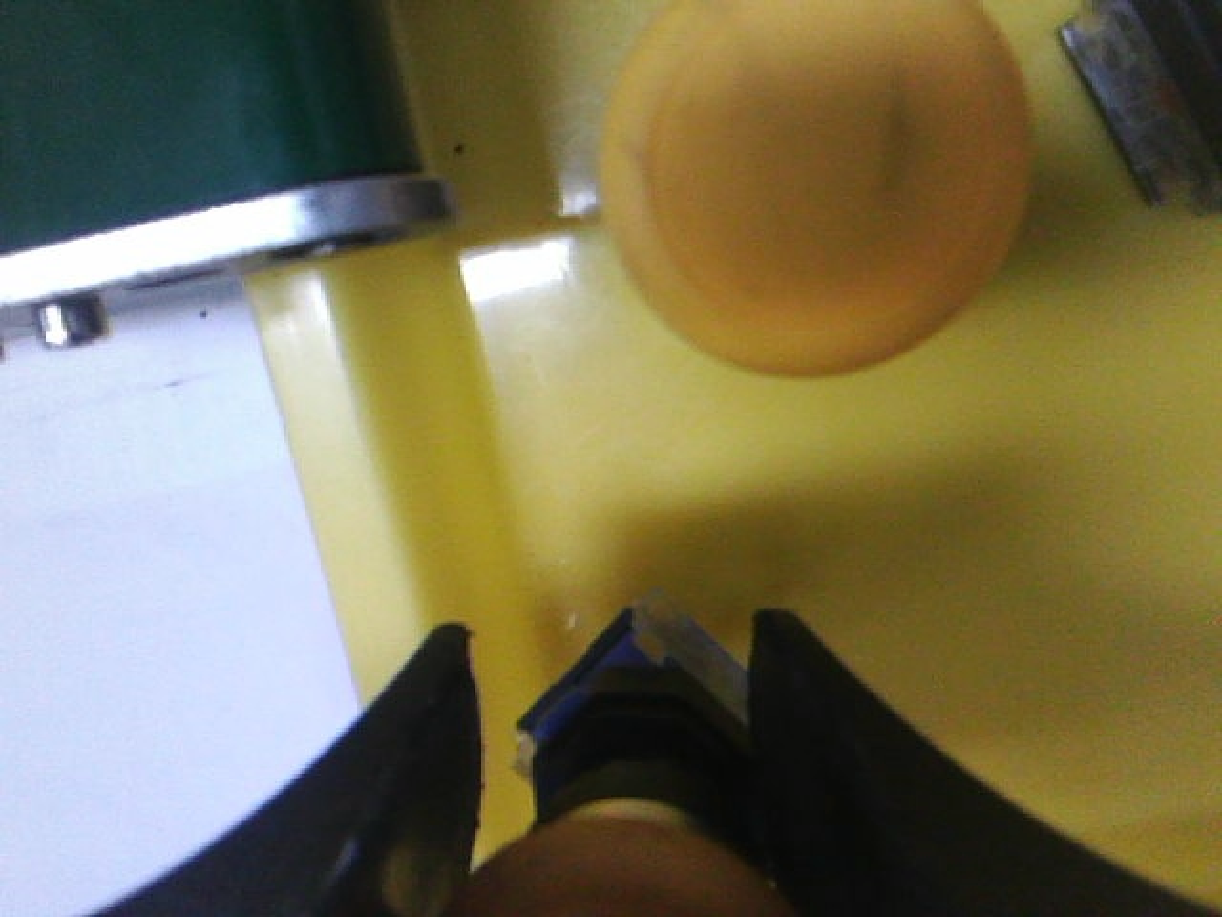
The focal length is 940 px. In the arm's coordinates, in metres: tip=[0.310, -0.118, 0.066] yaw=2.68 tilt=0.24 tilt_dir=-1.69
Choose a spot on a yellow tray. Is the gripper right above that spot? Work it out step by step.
Yellow tray: at (986, 511)
Where the gripper would land: (629, 694)
Gap right in the picture: about 0.060 m
Gap up in the picture: about 0.010 m
Picture right, in the arm's axes = (cos(yaw), sin(yaw)) = (cos(2.68), sin(2.68)) = (-0.895, 0.445)
Picture up, in the arm's axes = (-sin(yaw), cos(yaw)) = (-0.445, -0.895)
Move = gap right * picture right + gap up * picture up = 0.060 * (-0.895, 0.445) + 0.010 * (-0.445, -0.895) = (-0.058, 0.018) m
Goal = tip + move = (0.310, -0.118) + (-0.058, 0.018) = (0.252, -0.100) m
Distance to move = sqrt((-0.058)^2 + 0.018^2) = 0.061 m
Lined up (within 0.02 m)? 0.061 >= 0.02, so no
